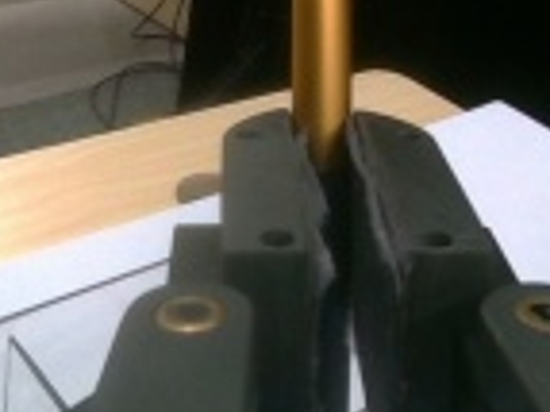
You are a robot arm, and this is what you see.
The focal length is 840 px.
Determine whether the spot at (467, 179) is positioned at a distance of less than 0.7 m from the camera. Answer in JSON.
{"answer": true}
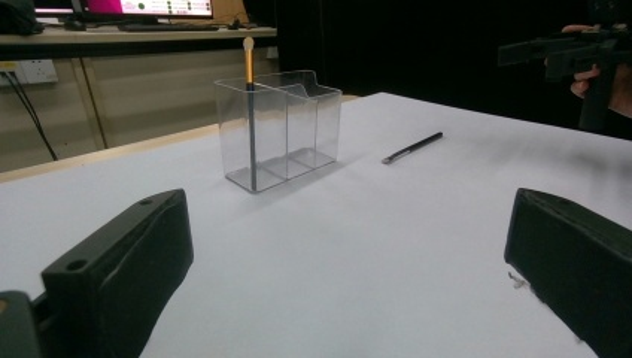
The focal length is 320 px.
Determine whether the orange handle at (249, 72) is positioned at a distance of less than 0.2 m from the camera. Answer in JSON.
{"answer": false}
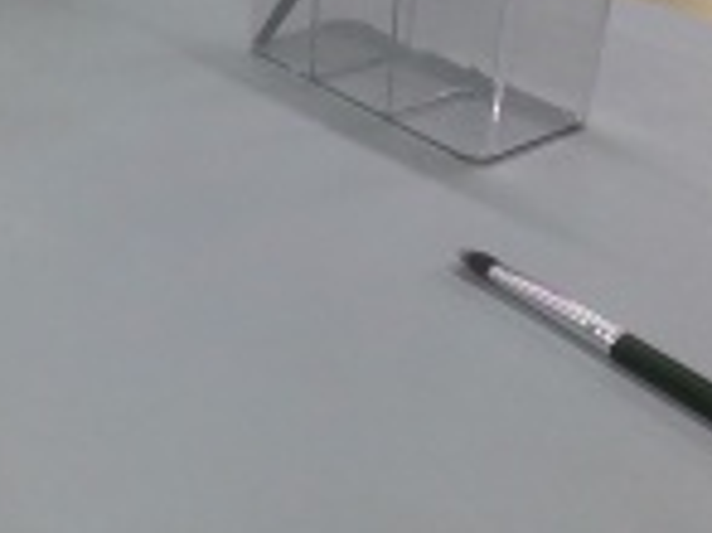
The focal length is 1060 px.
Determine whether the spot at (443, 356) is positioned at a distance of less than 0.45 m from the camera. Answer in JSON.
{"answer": true}
